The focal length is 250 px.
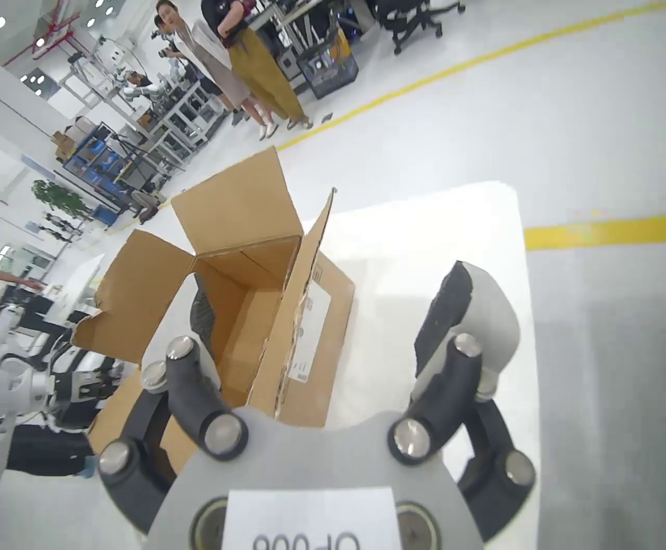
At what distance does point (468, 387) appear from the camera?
0.219ft

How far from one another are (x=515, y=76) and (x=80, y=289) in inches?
124.20

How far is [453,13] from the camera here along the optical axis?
2093 mm

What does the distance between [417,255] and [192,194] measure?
1.347 ft

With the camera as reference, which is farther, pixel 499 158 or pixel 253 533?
pixel 499 158

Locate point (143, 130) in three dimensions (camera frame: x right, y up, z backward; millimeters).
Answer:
(-3113, 2329, -4145)

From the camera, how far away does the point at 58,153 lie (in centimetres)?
406.4

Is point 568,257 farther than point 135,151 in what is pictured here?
No

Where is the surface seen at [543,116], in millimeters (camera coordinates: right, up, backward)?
(1068, 724, -1112)

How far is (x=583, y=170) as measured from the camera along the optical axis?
2.941ft

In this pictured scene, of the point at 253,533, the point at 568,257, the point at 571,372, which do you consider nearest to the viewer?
the point at 253,533

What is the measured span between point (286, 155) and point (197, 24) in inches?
52.46

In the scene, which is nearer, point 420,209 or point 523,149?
point 420,209

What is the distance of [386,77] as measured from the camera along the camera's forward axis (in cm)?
212.7

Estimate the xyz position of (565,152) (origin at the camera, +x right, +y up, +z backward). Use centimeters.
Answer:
(102.8, 48.2, -96.8)

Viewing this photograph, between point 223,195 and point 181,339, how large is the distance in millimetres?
375

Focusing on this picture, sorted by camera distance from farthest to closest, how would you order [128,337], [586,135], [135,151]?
1. [135,151]
2. [586,135]
3. [128,337]

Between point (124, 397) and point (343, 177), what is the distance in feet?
5.460

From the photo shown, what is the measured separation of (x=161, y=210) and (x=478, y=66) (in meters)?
4.430

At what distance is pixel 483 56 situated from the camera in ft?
5.167

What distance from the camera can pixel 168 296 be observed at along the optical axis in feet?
1.585

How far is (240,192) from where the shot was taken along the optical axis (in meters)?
0.387

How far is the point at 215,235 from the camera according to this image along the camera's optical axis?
474 mm
